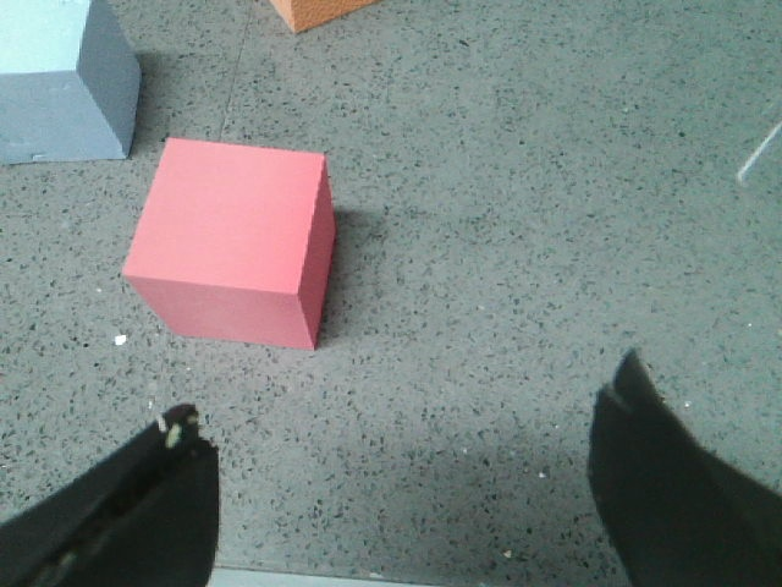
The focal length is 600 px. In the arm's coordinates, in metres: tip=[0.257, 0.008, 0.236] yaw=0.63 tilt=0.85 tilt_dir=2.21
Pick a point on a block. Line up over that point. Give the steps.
Block: pixel (229, 262)
Spot straight below the gripper: (407, 524)
Error right in the image ~ -0.060 m
Error up in the image ~ 0.079 m
Image right, in the arm's axes = (cos(yaw), sin(yaw)) = (cos(0.63), sin(0.63)) = (0.808, 0.589)
Image up, in the arm's axes = (-sin(yaw), cos(yaw)) = (-0.589, 0.808)
Move = error right * image right + error up * image up = -0.060 * (0.808, 0.589) + 0.079 * (-0.589, 0.808) = (-0.095, 0.028) m
New position = tip + move = (0.257, 0.008) + (-0.095, 0.028) = (0.162, 0.036) m
Length of the move = sqrt((-0.095)**2 + 0.028**2) = 0.099 m
Already lined up (within 0.02 m)? 0.099 >= 0.02, so no
